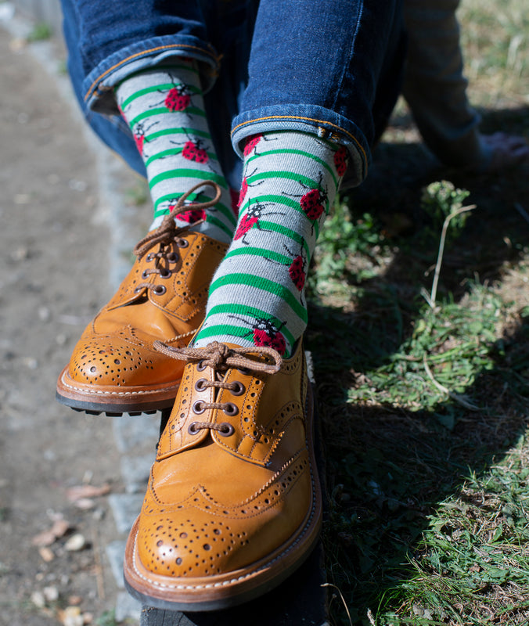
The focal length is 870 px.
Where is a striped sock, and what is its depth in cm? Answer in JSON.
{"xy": [272, 241], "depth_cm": 63.8}
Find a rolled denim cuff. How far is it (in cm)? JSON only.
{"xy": [311, 126], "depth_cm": 63.4}
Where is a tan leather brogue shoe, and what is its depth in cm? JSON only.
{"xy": [228, 483], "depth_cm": 57.6}
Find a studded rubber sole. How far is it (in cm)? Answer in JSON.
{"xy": [113, 397], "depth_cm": 64.6}
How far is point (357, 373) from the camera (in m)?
0.789
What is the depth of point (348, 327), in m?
0.837
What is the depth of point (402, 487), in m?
0.666
